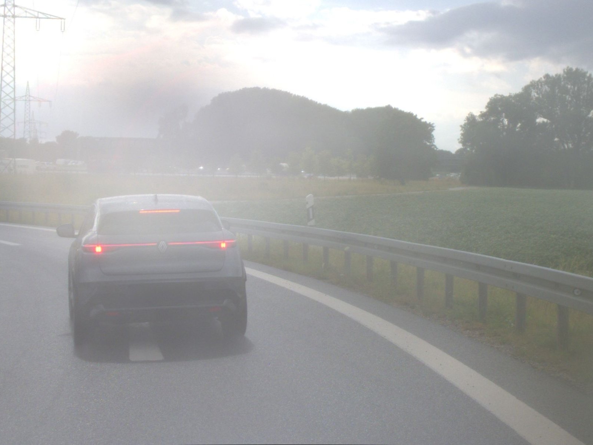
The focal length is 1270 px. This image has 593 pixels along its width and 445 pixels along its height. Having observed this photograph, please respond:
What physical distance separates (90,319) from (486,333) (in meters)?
4.25

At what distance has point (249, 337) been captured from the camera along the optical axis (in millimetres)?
11847

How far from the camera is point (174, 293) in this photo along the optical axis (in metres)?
11.9

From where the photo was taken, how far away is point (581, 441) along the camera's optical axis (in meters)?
7.54

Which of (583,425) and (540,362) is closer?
(583,425)

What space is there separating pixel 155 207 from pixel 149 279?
67cm

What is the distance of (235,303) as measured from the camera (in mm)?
11981

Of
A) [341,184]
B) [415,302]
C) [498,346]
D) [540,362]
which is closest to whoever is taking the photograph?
[540,362]

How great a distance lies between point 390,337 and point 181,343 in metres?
2.25

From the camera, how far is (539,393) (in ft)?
30.7

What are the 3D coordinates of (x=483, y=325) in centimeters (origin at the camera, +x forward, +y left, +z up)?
(1410, -207, -113)

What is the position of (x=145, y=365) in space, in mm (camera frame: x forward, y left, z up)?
(11731, 1393, -1311)

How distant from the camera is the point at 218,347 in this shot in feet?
39.0

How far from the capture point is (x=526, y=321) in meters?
13.1

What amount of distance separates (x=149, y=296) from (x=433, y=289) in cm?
624

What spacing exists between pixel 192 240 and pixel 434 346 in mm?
2509

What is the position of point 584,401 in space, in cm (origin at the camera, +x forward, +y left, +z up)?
(887, -201, -124)

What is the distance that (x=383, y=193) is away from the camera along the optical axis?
2269 centimetres

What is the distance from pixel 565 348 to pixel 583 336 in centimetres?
122

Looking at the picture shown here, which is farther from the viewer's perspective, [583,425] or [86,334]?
[86,334]

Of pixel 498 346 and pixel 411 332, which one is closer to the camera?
pixel 498 346

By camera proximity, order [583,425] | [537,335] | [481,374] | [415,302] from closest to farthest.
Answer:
[583,425] < [481,374] < [537,335] < [415,302]

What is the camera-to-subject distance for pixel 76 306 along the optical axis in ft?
38.3
